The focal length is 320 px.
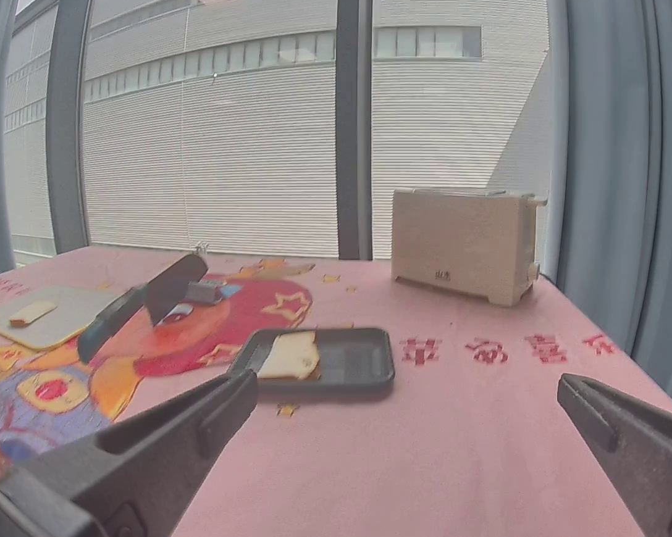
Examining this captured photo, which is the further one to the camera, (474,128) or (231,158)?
(231,158)

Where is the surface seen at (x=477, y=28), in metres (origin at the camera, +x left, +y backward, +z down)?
(-0.410, -0.758, -0.741)

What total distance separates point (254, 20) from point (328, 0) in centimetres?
28.6

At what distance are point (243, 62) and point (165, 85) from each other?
393mm

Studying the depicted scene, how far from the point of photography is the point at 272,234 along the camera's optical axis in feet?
4.023

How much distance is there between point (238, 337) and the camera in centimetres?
39.5

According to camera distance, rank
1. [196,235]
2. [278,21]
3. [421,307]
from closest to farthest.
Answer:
[421,307]
[278,21]
[196,235]

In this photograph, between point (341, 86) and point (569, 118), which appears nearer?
point (569, 118)

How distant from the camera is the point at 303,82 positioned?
1.000 meters

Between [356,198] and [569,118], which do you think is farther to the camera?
[356,198]

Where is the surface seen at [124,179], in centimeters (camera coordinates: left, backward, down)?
(100.1, -138.1, -37.2)

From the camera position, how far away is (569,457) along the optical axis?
0.177 metres

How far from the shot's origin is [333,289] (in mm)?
524

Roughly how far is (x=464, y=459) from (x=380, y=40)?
42.25 inches

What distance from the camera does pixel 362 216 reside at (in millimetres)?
933

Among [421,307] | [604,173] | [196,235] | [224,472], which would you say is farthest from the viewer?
[196,235]

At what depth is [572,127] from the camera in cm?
55.7

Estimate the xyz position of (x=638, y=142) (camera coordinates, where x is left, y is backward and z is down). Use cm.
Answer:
(-66.5, -47.7, -26.7)

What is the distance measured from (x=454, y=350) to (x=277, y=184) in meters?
0.971

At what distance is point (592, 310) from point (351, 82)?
2.905ft

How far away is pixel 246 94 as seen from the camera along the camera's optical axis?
3.516ft

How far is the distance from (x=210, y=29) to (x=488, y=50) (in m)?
1.026

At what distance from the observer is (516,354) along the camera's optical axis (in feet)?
0.995
